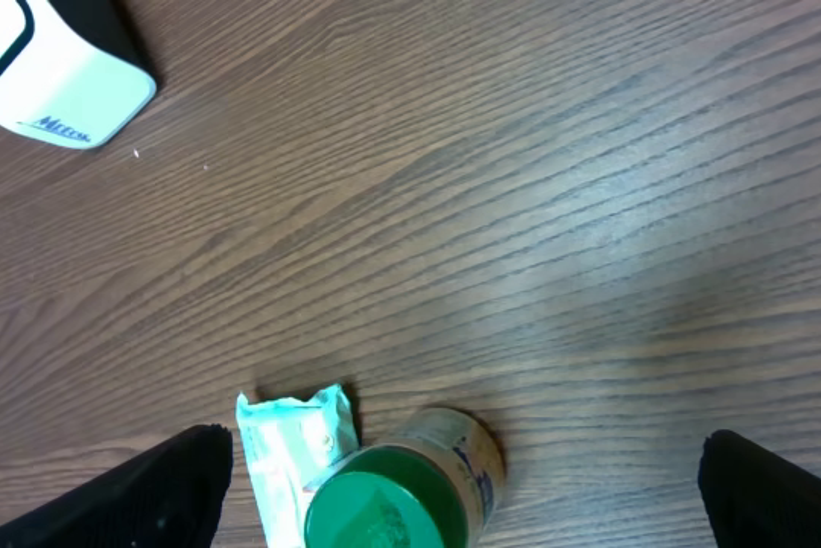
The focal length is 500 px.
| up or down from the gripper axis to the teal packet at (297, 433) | down |
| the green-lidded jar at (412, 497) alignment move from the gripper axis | 2.1 cm to the left and 8.5 cm down |
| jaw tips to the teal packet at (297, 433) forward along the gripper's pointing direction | 13.9 cm |
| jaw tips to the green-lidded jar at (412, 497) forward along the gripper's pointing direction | 6.3 cm |
